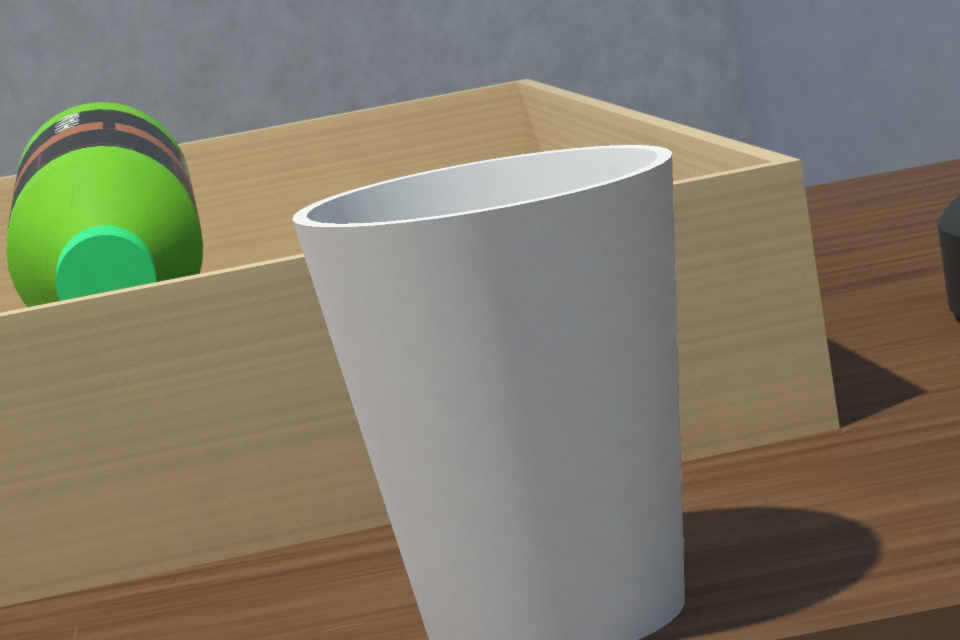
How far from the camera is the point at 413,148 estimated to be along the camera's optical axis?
0.970 meters

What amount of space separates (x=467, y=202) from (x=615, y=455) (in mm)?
84

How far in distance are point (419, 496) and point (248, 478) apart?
128 mm

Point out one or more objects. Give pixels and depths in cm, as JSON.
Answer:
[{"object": "cup", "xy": [517, 385], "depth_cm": 44.3}]

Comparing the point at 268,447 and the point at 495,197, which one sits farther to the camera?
the point at 268,447

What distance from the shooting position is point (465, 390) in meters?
0.444

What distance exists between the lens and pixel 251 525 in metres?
0.581

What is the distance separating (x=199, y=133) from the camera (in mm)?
4042

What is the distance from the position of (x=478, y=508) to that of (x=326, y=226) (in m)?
0.066

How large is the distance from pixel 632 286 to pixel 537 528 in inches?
2.10

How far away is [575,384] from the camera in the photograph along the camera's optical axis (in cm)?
44.5

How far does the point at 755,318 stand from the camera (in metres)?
0.594

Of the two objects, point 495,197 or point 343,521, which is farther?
point 343,521

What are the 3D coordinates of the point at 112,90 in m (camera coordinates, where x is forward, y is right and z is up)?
(3.955, -0.659, 0.411)

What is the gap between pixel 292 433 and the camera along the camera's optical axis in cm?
57.9

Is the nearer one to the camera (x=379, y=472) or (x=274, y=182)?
(x=379, y=472)

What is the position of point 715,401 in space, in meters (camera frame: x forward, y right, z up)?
(0.596, 0.064, -0.022)

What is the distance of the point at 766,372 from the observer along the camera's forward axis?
23.52 inches
